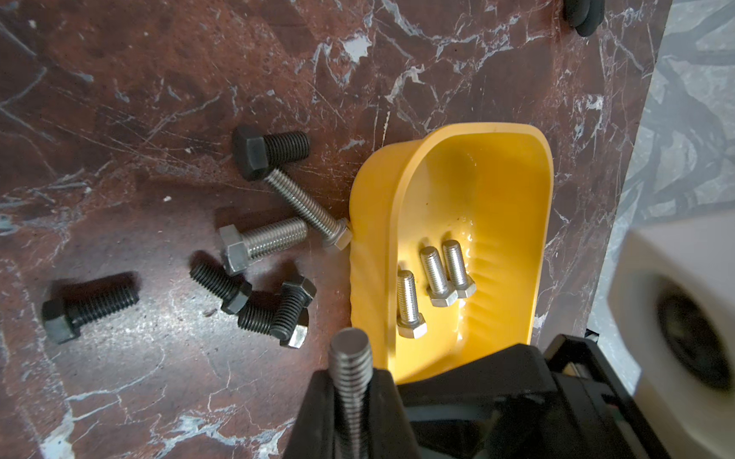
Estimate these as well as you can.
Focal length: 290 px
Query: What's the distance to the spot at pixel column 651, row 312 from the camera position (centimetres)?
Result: 7.3 cm.
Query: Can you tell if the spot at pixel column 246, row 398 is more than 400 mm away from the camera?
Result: No.
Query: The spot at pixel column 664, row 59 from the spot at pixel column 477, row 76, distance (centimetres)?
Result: 53.4 cm.
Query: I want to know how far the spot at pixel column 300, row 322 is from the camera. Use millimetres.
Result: 177 mm.
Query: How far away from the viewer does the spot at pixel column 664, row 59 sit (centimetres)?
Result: 53.0 cm.
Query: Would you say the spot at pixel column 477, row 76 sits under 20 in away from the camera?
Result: Yes.
